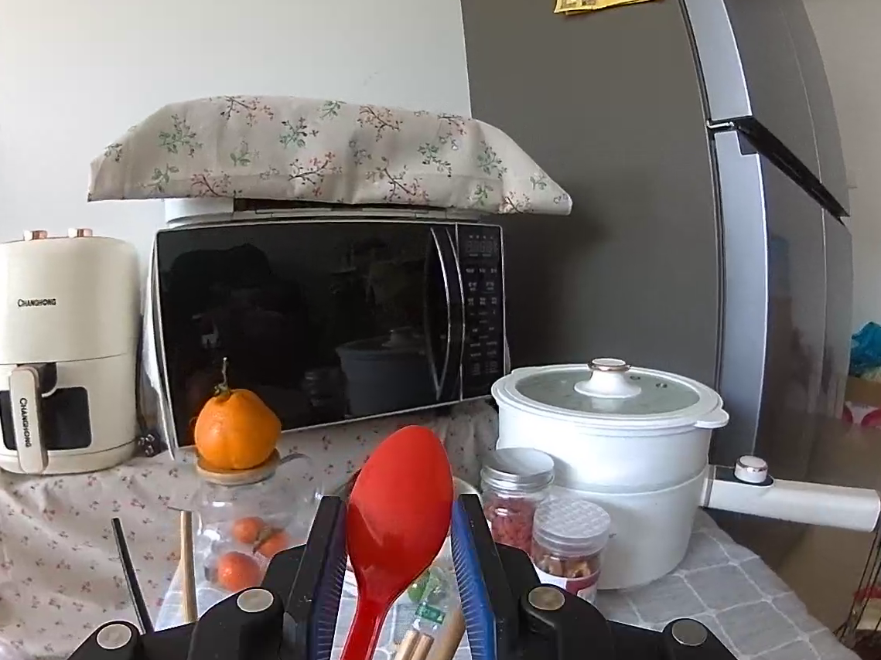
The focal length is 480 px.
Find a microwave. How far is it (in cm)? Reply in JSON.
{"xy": [341, 317], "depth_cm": 55.0}
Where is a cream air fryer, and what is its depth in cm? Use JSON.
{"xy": [57, 303], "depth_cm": 43.7}
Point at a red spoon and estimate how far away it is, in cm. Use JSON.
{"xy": [401, 498], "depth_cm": 12.0}
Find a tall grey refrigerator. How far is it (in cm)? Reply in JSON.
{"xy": [684, 121], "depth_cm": 49.1}
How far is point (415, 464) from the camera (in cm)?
12.6
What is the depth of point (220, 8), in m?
0.647
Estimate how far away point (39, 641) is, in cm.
40.1
